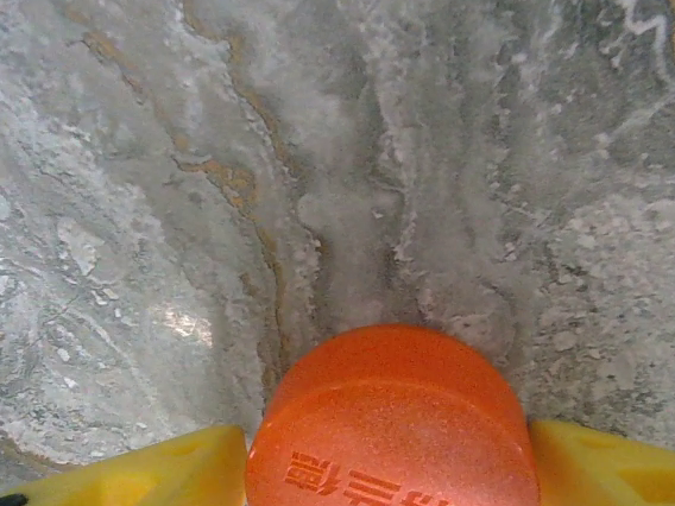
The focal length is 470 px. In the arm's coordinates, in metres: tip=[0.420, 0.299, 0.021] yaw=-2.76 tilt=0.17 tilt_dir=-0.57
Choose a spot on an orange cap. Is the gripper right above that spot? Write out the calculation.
Orange cap: pixel (392, 443)
Going straight down, the gripper lands at: (387, 445)
Gap right in the picture ≈ 0.002 m
Gap up in the picture ≈ 0.013 m
Picture right, in the arm's axes = (cos(yaw), sin(yaw)) = (cos(-2.76), sin(-2.76)) = (-0.928, -0.372)
Picture up, in the arm's axes = (-sin(yaw), cos(yaw)) = (0.372, -0.928)
Move = gap right × picture right + gap up × picture up = 0.002 × (-0.928, -0.372) + 0.013 × (0.372, -0.928) = (0.003, -0.013) m
Target = tip + move = (0.420, 0.299) + (0.003, -0.013) = (0.423, 0.286) m
Distance to move = √(0.003² + (-0.013)²) = 0.013 m
Lined up (within 0.02 m)? 0.013 < 0.02, so yes
